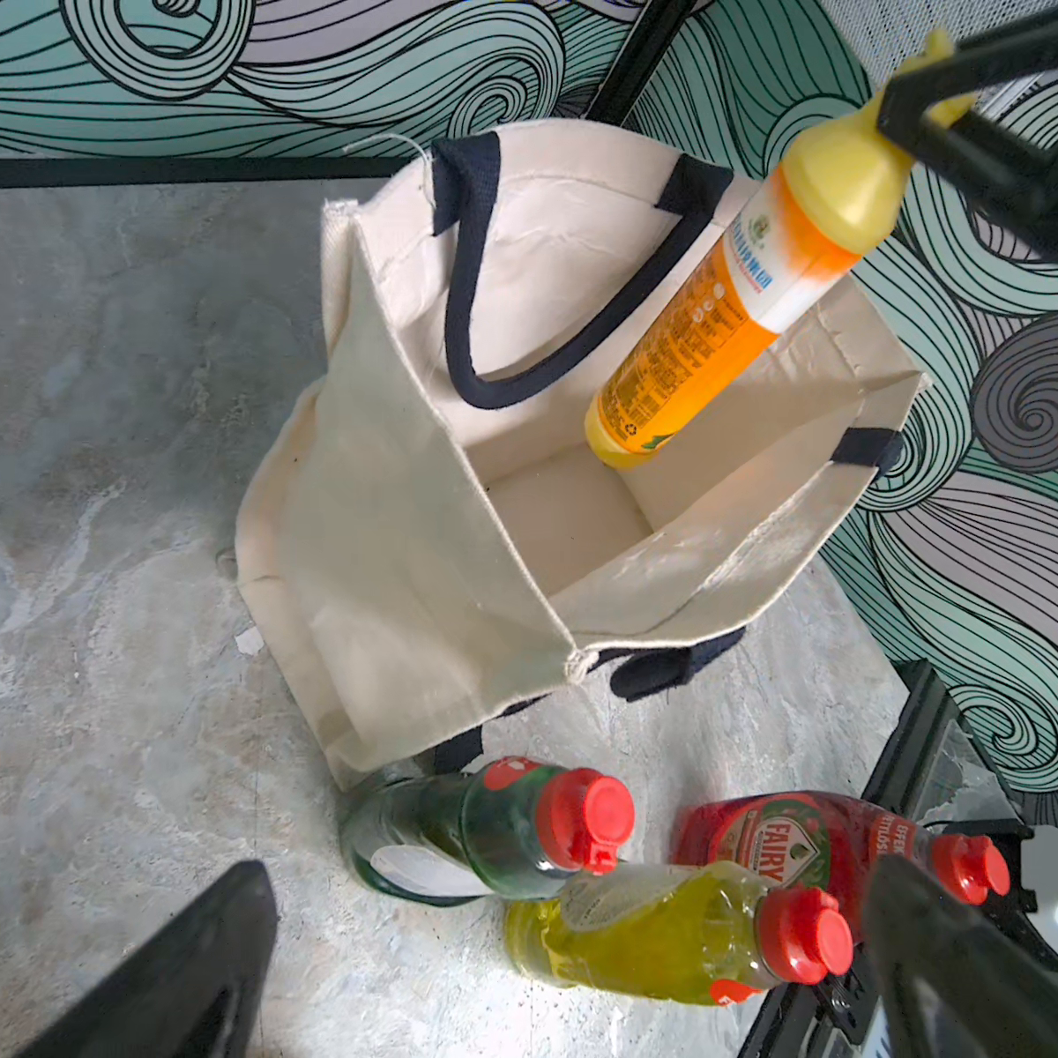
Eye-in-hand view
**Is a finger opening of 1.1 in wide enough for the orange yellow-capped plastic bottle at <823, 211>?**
no

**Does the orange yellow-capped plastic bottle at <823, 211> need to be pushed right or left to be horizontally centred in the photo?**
left

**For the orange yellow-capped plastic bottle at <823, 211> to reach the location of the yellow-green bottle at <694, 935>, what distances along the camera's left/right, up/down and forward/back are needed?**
1.9 in to the left, 11.1 in down, 0.7 in forward

